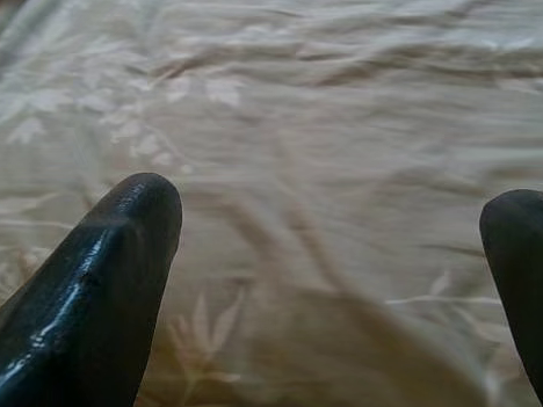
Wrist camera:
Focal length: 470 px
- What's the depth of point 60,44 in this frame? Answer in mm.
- 458 millimetres
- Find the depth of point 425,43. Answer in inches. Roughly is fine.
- 16 inches
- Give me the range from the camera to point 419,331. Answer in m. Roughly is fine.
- 0.29 metres
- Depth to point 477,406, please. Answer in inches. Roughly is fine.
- 11 inches
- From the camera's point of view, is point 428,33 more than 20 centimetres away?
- yes
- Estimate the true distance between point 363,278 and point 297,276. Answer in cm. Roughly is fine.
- 4 centimetres
